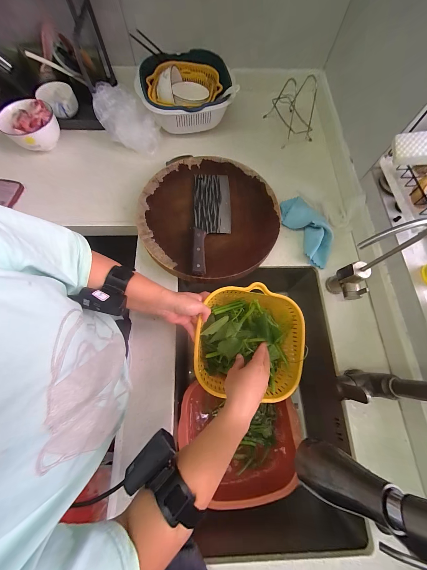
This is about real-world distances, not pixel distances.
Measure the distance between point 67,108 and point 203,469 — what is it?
0.971 meters

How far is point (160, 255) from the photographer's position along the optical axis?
0.496 metres

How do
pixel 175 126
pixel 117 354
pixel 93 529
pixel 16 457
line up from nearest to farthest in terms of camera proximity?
1. pixel 16 457
2. pixel 93 529
3. pixel 117 354
4. pixel 175 126

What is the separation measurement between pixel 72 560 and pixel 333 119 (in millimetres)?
1153

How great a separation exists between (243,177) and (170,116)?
0.263 m

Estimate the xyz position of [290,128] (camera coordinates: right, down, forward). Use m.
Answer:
(0.236, -0.478, 0.640)

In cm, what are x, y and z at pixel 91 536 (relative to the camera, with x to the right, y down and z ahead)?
(-12.3, 25.4, 21.1)

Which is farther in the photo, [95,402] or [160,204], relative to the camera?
[160,204]

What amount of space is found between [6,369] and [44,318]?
0.179 feet

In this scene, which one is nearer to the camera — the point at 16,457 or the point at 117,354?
the point at 16,457

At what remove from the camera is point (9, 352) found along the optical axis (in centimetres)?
18.5

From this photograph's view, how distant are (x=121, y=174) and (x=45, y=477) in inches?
25.88

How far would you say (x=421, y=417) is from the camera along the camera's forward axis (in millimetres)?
422

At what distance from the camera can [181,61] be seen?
0.642 m

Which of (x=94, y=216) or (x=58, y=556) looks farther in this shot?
(x=94, y=216)

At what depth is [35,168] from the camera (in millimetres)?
615

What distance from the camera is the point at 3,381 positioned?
0.176 meters

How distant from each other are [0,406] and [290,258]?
568mm

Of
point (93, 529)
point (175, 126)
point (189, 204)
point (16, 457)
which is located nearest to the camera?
point (16, 457)

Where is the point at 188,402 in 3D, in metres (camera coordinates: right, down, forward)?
(-0.059, 0.281, 0.499)

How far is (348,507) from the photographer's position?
0.182 metres

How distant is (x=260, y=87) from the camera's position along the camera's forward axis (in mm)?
749

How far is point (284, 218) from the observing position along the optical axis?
584 millimetres
